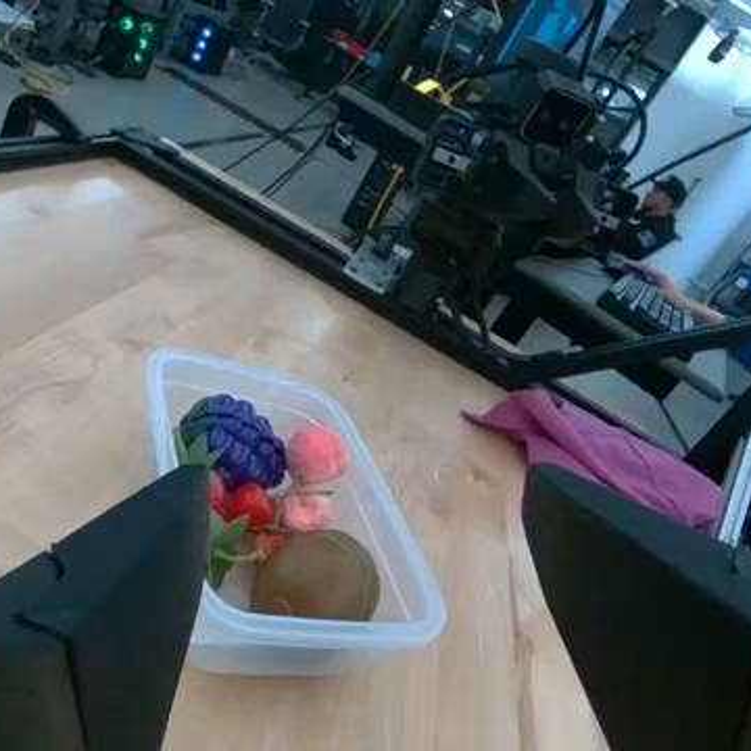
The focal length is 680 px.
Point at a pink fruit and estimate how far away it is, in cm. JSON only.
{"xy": [318, 455], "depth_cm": 35.2}
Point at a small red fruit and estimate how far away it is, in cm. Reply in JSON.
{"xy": [249, 503], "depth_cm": 33.1}
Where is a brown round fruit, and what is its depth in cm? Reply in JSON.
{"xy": [318, 583], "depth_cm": 27.5}
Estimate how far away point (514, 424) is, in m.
0.60
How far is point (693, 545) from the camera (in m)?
0.07
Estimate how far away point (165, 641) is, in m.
0.08
